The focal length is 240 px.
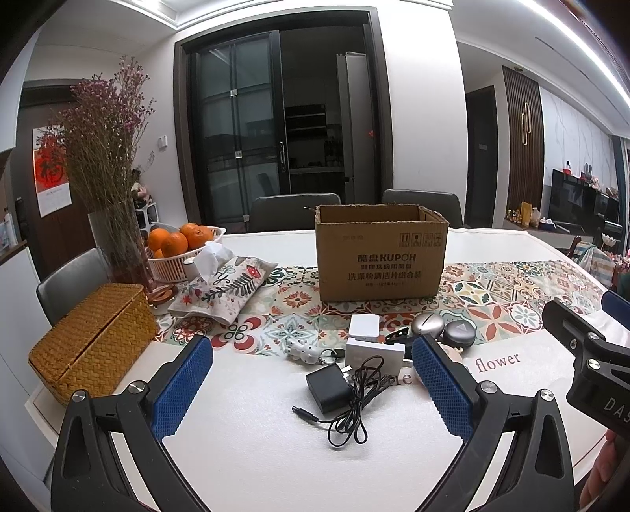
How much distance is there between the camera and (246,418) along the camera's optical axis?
23.7cm

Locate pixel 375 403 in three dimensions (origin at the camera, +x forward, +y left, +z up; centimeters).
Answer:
(24.7, -7.4, -16.0)

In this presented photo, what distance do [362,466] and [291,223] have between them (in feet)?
2.702

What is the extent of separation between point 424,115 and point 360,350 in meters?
1.634

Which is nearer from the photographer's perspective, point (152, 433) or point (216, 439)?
point (152, 433)

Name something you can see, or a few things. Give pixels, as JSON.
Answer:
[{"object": "ceiling strip lights", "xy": [586, 51]}, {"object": "glass door", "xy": [275, 130]}]

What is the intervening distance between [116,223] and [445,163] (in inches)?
70.22

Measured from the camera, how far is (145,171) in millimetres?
1545

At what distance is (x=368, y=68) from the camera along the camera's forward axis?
127.0 cm

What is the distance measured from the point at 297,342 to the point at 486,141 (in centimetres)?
355.8

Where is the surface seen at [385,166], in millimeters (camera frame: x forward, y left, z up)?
(1455, -484, 675)

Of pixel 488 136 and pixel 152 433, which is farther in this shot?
pixel 488 136

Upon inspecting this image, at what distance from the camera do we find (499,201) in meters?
2.267

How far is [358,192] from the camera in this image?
1770 millimetres

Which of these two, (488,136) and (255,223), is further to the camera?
(488,136)

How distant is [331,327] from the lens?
0.381 meters

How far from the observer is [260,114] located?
4.730 ft

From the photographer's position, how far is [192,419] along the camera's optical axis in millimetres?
228
